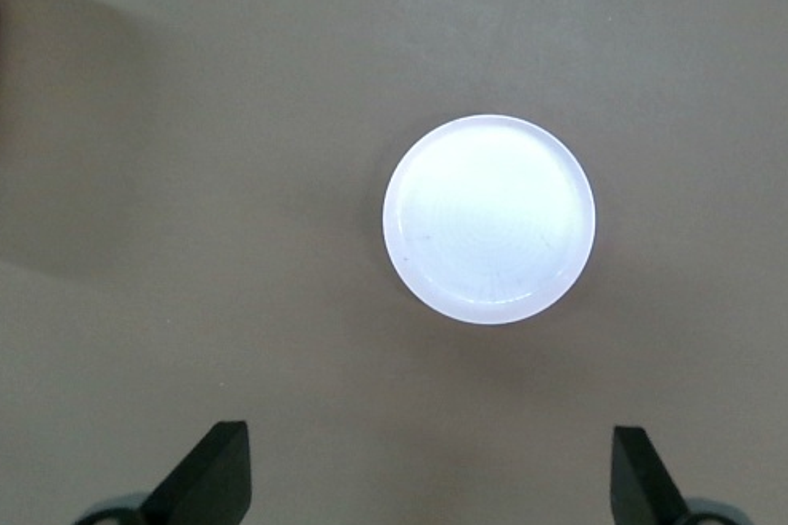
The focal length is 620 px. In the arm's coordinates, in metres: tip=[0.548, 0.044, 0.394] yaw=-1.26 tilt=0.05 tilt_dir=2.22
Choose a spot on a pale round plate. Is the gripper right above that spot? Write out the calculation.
Pale round plate: pixel (487, 219)
Spot straight below the gripper: (482, 224)
Error right in the picture: about 0.005 m
Error up in the picture: about 0.005 m
Picture right, in the arm's axes = (cos(yaw), sin(yaw)) = (cos(-1.26), sin(-1.26)) = (0.306, -0.952)
Picture up, in the arm's axes = (-sin(yaw), cos(yaw)) = (0.952, 0.306)
Move = error right * picture right + error up * picture up = 0.005 * (0.306, -0.952) + 0.005 * (0.952, 0.306) = (0.006, -0.003) m
New position = tip + move = (0.548, 0.044) + (0.006, -0.003) = (0.554, 0.041) m
Distance to move = sqrt(0.006^2 + (-0.003)^2) = 0.007 m
Lined up (within 0.02 m)? 0.007 < 0.02, so yes
